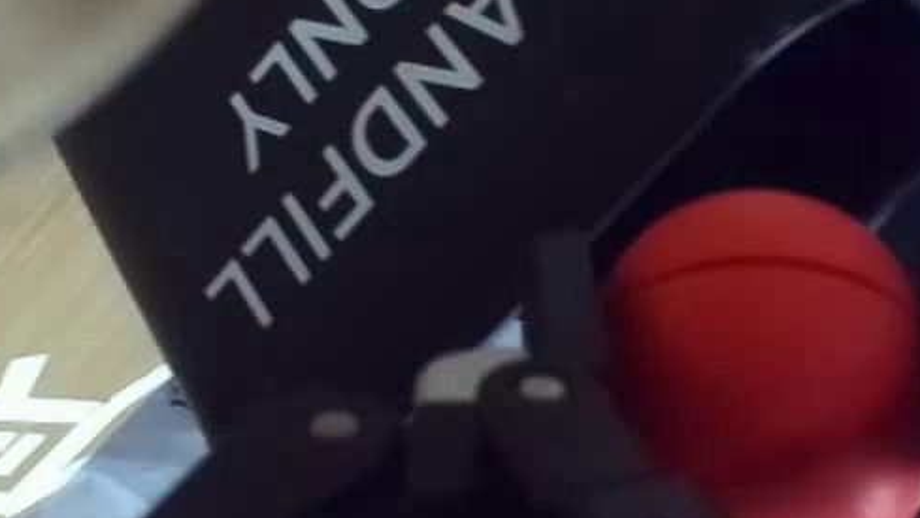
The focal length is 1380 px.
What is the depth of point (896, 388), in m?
0.15
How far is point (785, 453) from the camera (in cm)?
14.6
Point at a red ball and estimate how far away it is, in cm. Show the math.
Position in the image: (756, 294)
Edge pixels: (648, 230), (919, 505)
Apparent size = √((919 - 648)² + (505 - 230)²) = 386 px
Actual size ≈ 4.2 cm
Distance = focal length · actual size / apparent size = 1380 · 4.2 / 386 = 15.0 cm
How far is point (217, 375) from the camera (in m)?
0.30
